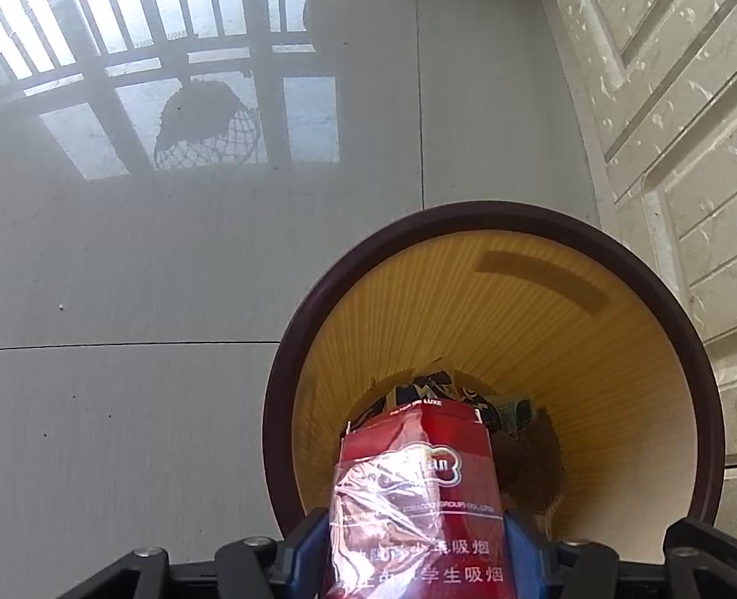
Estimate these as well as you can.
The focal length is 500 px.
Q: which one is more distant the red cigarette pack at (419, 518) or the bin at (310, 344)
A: the bin
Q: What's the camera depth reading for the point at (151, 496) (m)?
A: 0.451 m
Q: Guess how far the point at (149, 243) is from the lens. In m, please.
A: 0.557 m
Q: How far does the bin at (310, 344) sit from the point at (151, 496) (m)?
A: 0.332 m
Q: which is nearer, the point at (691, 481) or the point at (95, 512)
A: the point at (691, 481)
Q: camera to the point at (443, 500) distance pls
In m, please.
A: 0.129 m
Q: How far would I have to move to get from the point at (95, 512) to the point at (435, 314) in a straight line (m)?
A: 0.405 m
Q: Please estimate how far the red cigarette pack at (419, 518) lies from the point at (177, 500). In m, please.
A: 0.413 m
